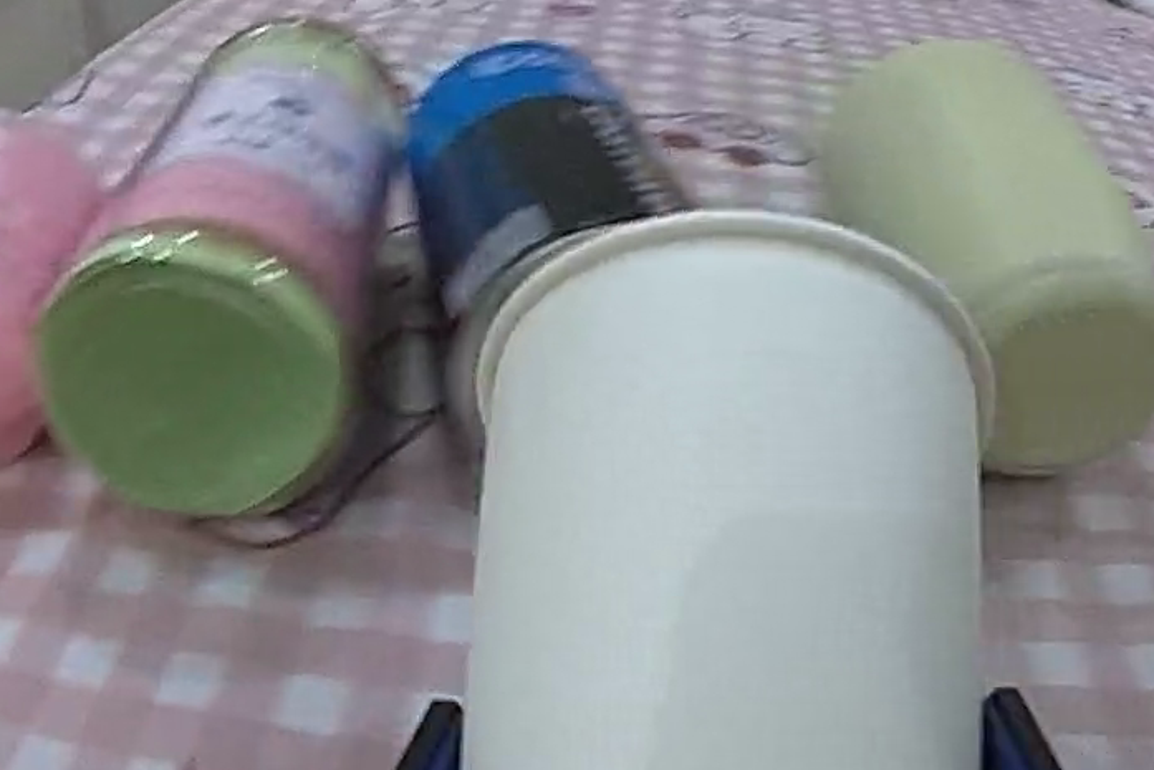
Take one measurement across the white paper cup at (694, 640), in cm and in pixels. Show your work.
Actual size ~ 5.4 cm
Edges: (474, 633), (977, 651)
Size in the image = sqrt((977 - 474)**2 + (651 - 633)**2) = 503 px
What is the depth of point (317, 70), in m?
0.227
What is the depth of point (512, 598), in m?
0.105
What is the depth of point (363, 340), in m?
0.198
